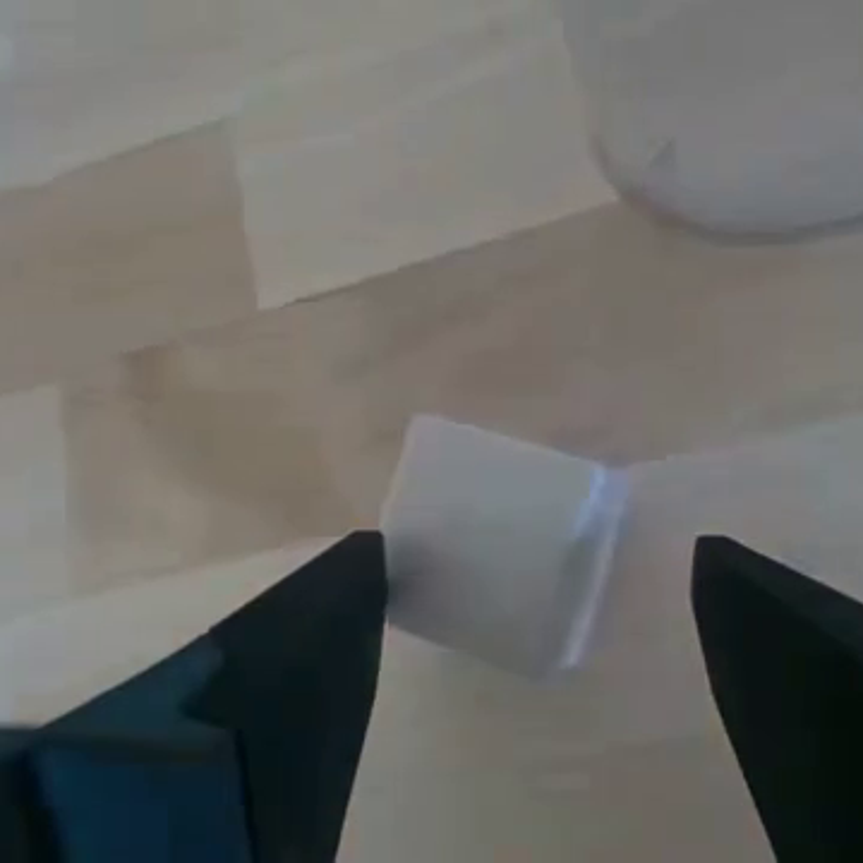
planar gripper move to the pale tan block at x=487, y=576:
Left 0.8 cm / down 0.0 cm
